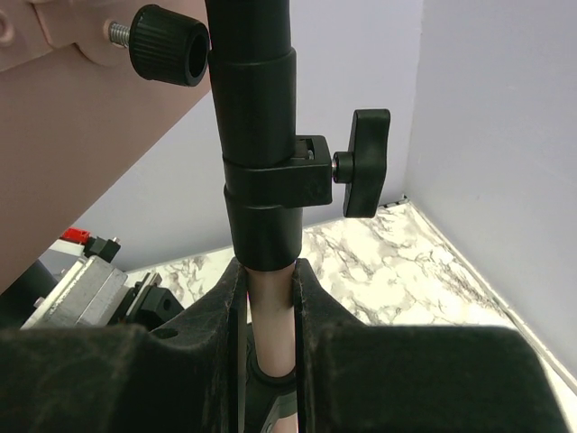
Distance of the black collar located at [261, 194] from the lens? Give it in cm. Roughly 10.8 cm.
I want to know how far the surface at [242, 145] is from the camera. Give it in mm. Roughly 102 mm.
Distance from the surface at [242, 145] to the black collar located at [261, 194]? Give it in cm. Roughly 1.6 cm.
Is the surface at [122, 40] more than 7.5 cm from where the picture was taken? Yep.
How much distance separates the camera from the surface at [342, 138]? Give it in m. Roughly 0.707 m.
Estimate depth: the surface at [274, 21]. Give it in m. Roughly 0.087 m.
